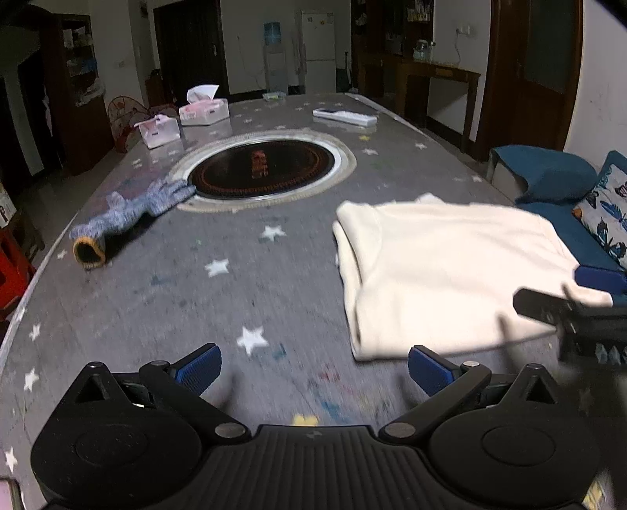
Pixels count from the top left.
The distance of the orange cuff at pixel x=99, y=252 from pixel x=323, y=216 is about 26 centimetres.
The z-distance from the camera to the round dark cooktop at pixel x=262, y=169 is 43 centimetres.
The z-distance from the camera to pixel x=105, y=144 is 284 centimetres.
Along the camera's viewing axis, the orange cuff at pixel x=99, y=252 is 26 centimetres out.
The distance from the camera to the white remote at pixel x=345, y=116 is 58 centimetres.
